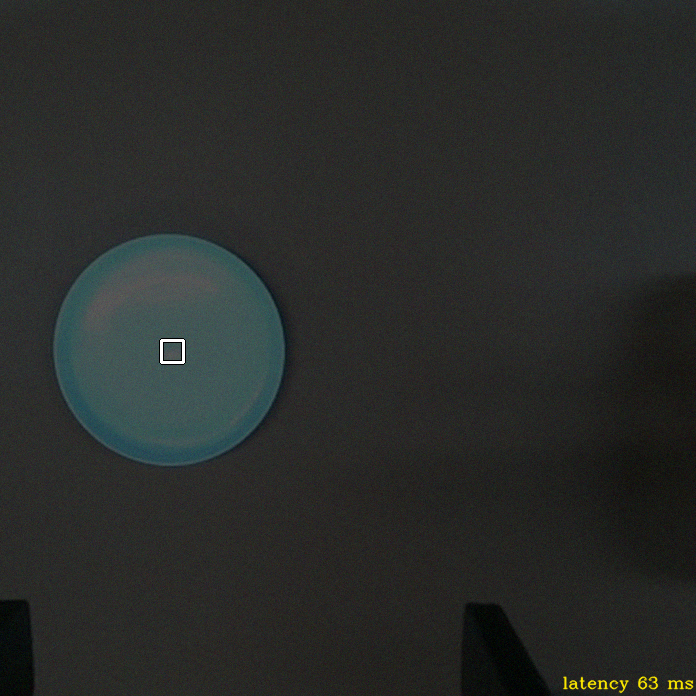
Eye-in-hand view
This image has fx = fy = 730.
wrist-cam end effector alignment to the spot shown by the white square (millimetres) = left 89 and up 37
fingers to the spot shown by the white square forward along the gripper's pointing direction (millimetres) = 439
